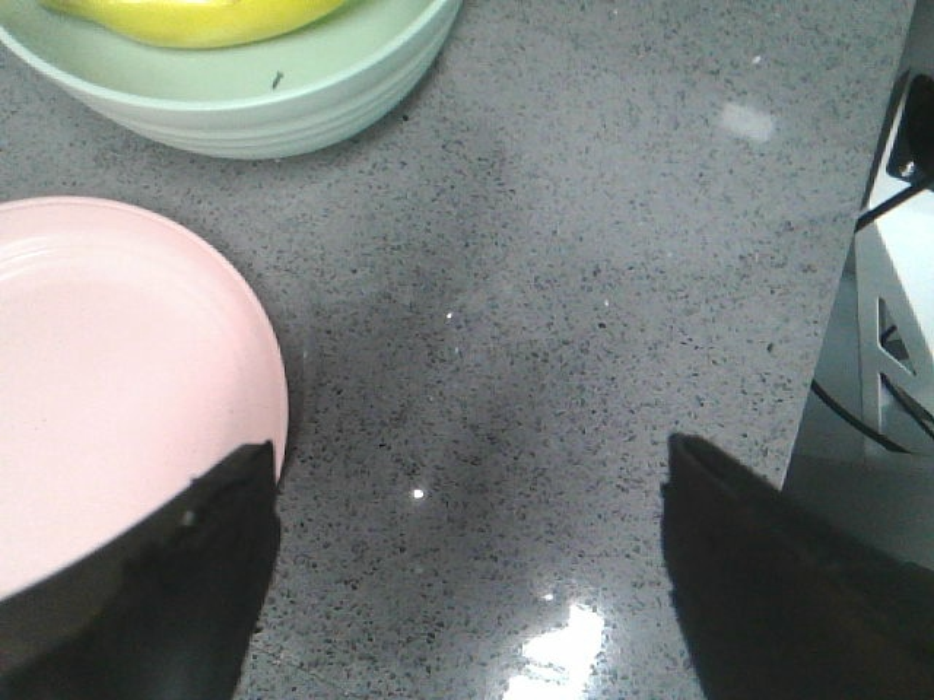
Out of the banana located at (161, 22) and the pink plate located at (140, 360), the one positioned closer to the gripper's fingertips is the pink plate.
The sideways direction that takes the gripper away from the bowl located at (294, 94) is right.
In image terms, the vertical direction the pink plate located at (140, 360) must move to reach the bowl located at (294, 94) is up.
